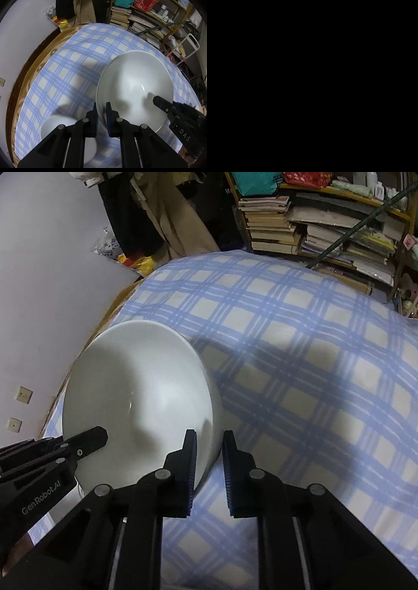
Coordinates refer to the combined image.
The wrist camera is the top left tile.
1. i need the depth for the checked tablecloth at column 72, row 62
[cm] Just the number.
19.8
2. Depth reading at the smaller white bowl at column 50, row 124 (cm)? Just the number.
11.5
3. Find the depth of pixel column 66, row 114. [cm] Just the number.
15.9
